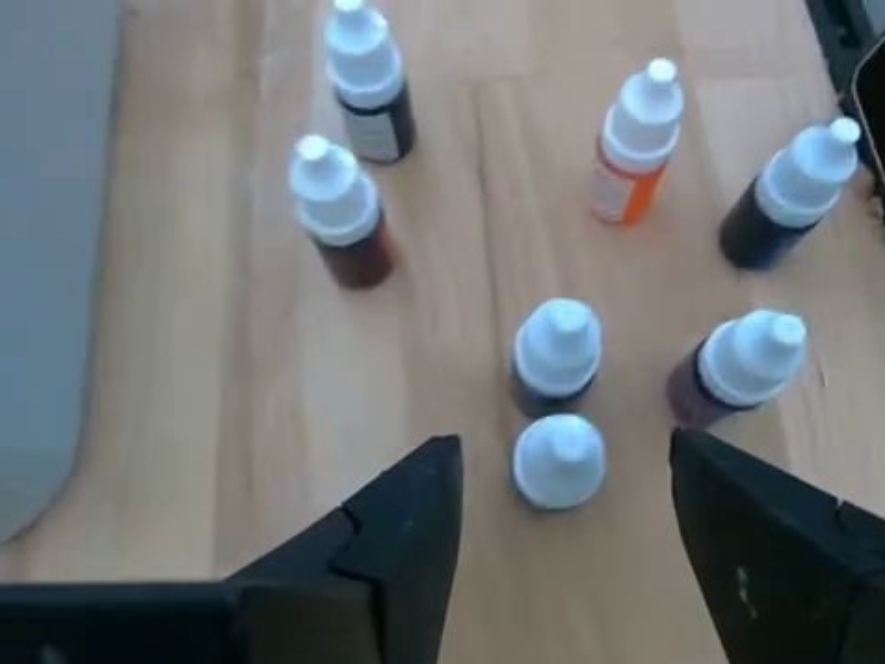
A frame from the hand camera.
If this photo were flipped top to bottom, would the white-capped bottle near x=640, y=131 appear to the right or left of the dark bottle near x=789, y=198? left
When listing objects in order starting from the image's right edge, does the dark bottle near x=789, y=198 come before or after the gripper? before
